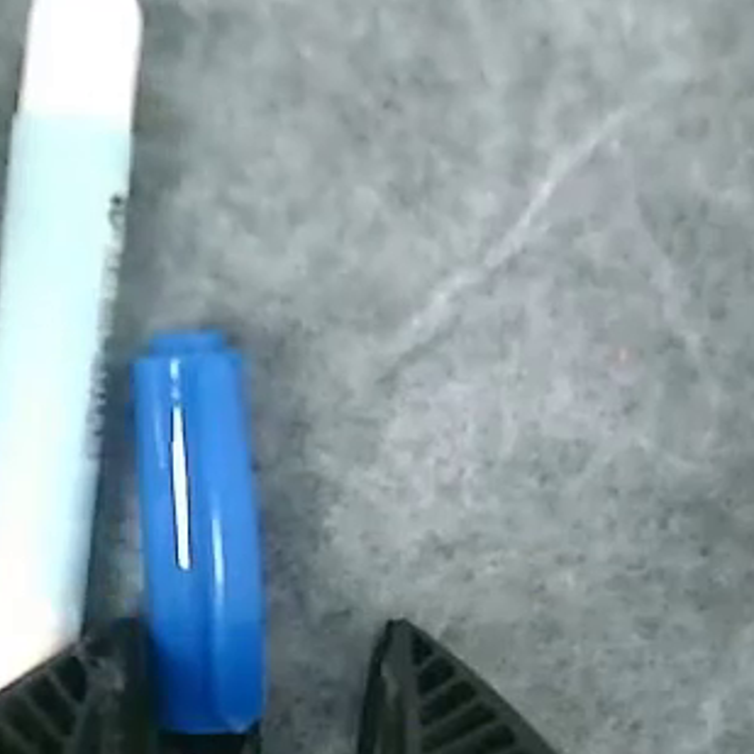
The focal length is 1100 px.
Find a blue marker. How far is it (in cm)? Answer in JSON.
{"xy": [193, 445], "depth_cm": 11.1}
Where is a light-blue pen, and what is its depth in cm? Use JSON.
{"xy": [69, 164], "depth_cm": 10.7}
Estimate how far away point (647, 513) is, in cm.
12.2
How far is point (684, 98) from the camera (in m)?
0.117
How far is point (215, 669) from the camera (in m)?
0.114
